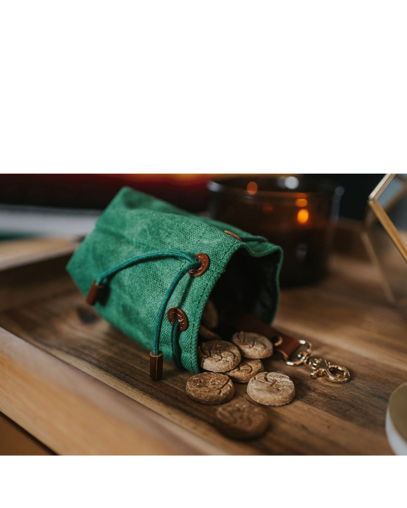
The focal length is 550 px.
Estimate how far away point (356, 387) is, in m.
0.32
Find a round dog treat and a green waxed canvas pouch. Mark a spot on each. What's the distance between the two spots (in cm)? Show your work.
Round dog treat: at (241, 419), depth ≈ 28.5 cm
Green waxed canvas pouch: at (158, 274), depth ≈ 32.9 cm
Gap across the image ≈ 8.7 cm
Depth gap = 32.9 − 28.5 = 4.4 cm
Distance = √(gap across the image² + depth gap²) = √(8.7² + 4.4²) = 9.7 cm
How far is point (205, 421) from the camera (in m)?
0.29
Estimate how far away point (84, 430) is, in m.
0.28
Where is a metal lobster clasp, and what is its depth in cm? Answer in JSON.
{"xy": [327, 370], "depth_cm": 33.3}
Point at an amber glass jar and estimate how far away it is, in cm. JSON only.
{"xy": [282, 218], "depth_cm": 43.5}
